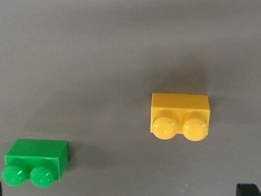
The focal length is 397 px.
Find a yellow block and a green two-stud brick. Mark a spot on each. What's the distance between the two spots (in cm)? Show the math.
Yellow block: pixel (179, 114), depth ≈ 41.8 cm
Green two-stud brick: pixel (37, 161), depth ≈ 44.1 cm
Gap in the image plane ≈ 16.8 cm
Depth gap = 44.1 - 41.8 = 2.3 cm
Distance = √(gap in the image plane² + depth gap²) = √(16.8² + 2.3²) = 17.0 cm
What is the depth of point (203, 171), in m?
0.476
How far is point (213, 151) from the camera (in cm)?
46.8
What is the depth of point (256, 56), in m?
0.430
